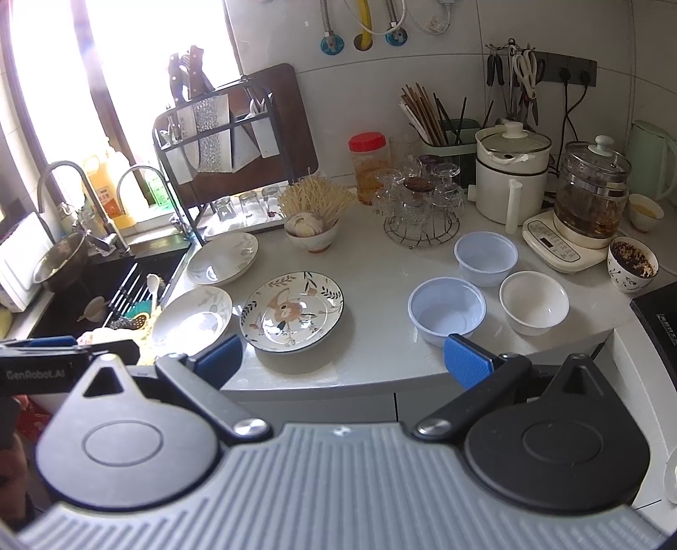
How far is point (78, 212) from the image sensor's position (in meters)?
0.924

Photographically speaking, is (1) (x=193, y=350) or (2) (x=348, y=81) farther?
(2) (x=348, y=81)

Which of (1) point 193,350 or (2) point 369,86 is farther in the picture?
(2) point 369,86

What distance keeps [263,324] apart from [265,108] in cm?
44.5

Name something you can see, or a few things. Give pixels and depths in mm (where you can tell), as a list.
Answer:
- glass rack (421, 220)
- white bowl (533, 303): 452 mm

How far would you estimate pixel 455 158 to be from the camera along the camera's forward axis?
70.1 cm

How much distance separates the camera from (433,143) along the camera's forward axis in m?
0.685

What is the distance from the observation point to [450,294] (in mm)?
479

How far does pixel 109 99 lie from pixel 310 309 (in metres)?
0.992

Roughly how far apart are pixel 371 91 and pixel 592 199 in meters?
0.558

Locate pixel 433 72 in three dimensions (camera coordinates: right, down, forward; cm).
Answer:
(22.7, -46.3, 65.8)

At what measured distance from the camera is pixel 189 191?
757 millimetres

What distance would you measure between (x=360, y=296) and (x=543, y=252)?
1.166ft

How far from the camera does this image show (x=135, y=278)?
0.816 m

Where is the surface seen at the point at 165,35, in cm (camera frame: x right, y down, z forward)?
(-51.0, -64.0, 62.0)

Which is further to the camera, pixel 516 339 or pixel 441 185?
pixel 441 185

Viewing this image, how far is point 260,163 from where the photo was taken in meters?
0.698

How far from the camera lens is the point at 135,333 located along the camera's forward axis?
565mm
